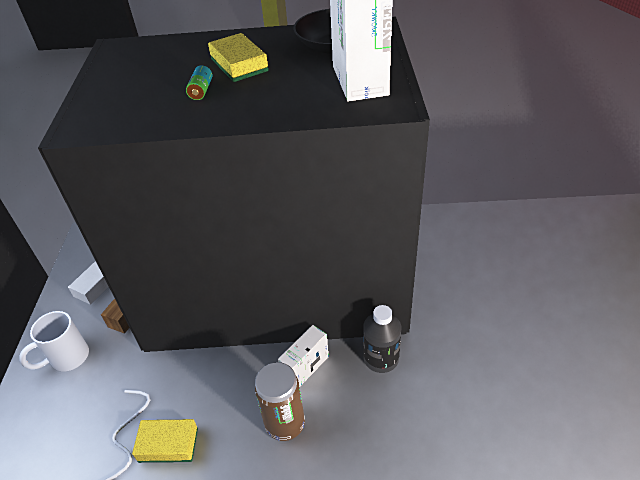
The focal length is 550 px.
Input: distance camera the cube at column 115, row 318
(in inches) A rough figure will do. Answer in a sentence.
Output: That's 41 in.
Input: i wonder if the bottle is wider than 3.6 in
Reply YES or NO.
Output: NO
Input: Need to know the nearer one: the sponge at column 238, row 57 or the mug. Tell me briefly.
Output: The sponge, I think.
